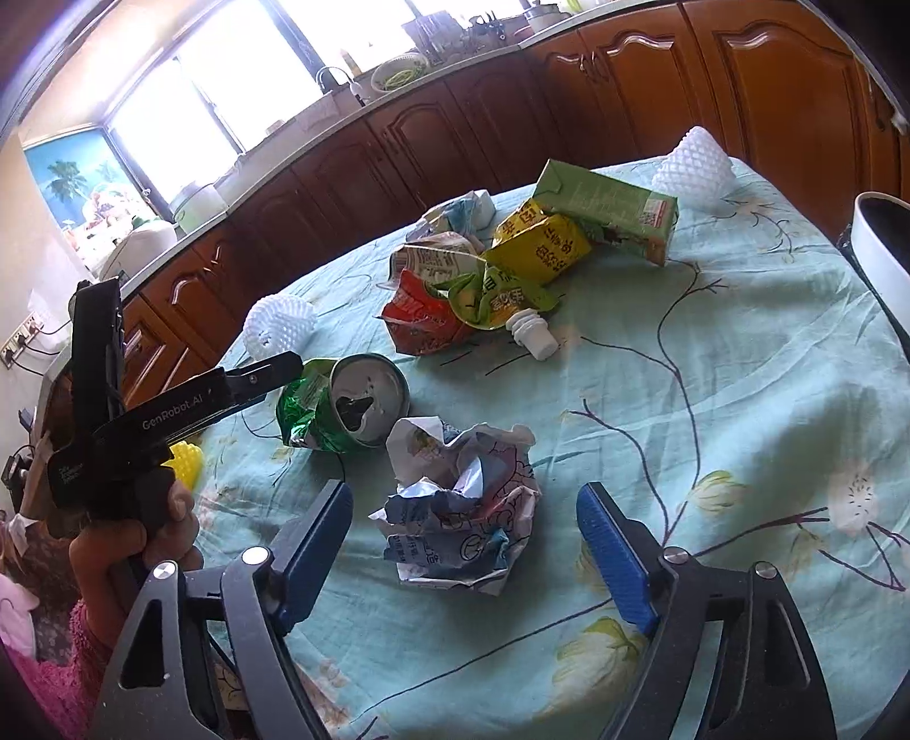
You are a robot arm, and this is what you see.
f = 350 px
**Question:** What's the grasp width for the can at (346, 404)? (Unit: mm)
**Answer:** Around 50mm.

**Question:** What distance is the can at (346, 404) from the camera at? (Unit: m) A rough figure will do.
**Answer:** Around 0.18m.

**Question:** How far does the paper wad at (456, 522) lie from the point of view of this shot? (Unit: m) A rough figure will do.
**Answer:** Around 0.11m.

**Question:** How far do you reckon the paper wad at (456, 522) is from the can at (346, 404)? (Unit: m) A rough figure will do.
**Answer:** Around 0.10m.

